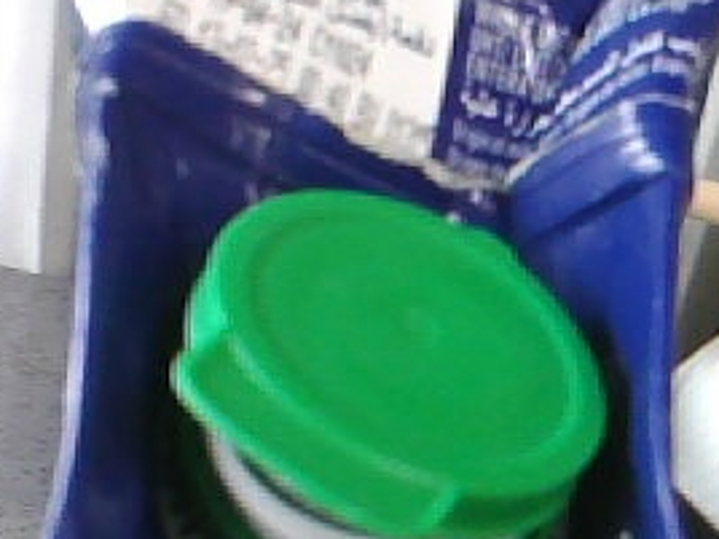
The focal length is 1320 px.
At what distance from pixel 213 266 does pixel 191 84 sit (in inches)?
0.89

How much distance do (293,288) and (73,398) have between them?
0.053ft

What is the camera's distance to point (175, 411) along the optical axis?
0.092 meters

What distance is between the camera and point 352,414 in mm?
83

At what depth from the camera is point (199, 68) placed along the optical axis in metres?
0.107

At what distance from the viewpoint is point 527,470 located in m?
0.085

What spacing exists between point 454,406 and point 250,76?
0.038 metres

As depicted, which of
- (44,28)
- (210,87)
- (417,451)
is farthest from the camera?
(44,28)

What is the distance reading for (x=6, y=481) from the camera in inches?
19.48

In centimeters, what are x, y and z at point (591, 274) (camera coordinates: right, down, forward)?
(1.7, 0.0, 9.9)

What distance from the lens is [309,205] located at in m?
0.098

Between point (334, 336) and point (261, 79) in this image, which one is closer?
point (334, 336)

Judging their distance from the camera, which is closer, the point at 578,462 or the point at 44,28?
the point at 578,462

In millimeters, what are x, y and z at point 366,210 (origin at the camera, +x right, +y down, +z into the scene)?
(1, -4, 99)

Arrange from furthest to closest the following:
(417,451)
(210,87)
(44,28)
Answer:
1. (44,28)
2. (210,87)
3. (417,451)

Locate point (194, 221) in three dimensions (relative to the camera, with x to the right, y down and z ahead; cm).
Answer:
(-1.3, -0.4, 10.1)

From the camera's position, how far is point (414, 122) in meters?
0.116

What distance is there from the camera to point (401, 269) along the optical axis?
0.312ft

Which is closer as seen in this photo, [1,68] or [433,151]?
[433,151]

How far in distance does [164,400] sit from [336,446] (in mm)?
17

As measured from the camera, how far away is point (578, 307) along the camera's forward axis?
3.94 inches
